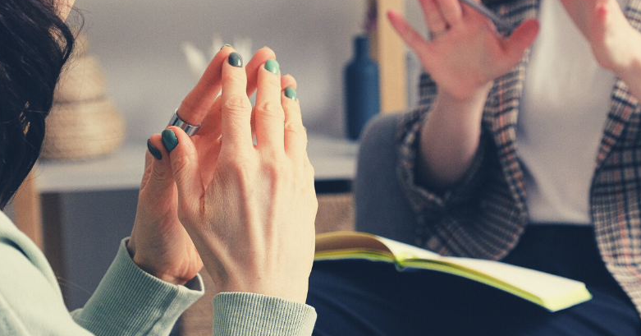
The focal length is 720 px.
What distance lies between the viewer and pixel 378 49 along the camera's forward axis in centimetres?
162

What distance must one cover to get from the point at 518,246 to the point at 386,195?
235 mm

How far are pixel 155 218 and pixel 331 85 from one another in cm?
136

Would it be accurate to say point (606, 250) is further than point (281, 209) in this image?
Yes

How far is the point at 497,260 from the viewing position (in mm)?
961

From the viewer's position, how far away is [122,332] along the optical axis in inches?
24.2

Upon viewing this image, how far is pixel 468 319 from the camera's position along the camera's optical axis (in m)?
0.77

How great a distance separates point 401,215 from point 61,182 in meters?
0.81

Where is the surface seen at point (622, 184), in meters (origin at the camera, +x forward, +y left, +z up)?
(0.90, -0.39, -0.02)

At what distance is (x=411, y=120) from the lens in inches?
42.7

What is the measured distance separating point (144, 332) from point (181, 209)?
0.54ft

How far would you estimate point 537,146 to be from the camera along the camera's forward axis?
39.2 inches

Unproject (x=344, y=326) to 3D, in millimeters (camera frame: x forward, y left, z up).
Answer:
(818, -27, -180)

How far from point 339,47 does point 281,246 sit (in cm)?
148

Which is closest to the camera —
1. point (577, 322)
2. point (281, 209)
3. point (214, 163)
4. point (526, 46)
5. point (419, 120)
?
point (281, 209)

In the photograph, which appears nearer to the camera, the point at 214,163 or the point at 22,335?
the point at 22,335

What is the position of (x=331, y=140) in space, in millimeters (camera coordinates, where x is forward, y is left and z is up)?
(1817, -30, 69)

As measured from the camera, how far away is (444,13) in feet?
3.06

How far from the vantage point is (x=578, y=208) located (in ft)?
3.12

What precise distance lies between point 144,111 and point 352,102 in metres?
0.59

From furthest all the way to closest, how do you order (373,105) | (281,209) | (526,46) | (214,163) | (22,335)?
(373,105)
(526,46)
(214,163)
(281,209)
(22,335)

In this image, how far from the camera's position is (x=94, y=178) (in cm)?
153
